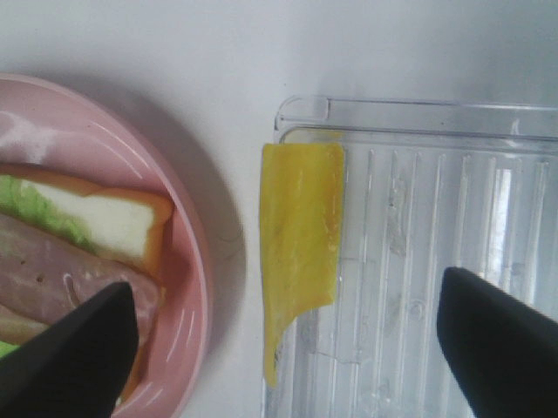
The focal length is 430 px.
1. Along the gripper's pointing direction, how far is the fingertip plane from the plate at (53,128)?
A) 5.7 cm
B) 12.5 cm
B
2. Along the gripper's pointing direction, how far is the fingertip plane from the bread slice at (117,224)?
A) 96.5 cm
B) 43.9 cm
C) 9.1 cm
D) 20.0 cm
C
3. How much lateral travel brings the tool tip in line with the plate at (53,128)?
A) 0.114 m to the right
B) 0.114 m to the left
B
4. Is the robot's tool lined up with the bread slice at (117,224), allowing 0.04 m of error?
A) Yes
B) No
B
